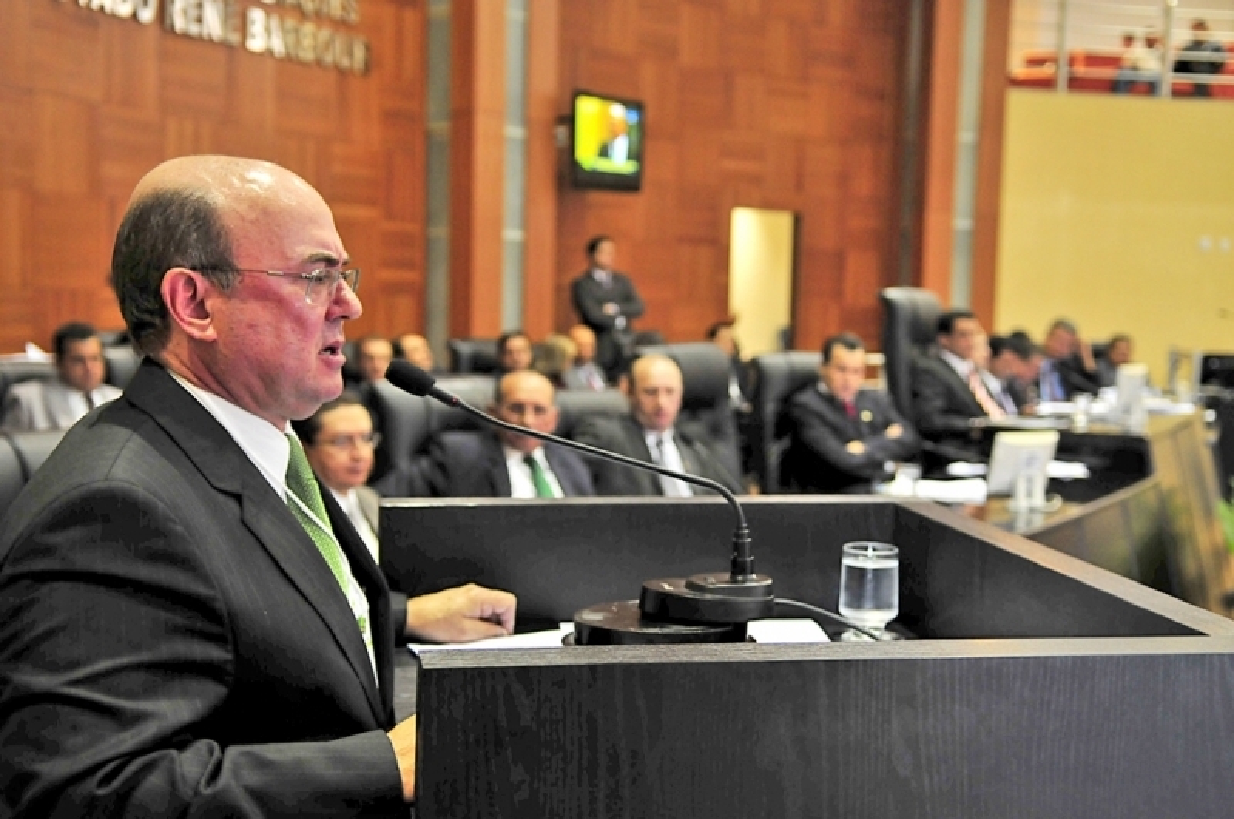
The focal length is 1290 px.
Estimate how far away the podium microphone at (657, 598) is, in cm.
124.1
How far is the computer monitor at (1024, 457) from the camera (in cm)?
387.9
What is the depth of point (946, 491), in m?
4.070
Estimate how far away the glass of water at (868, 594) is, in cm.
147.1
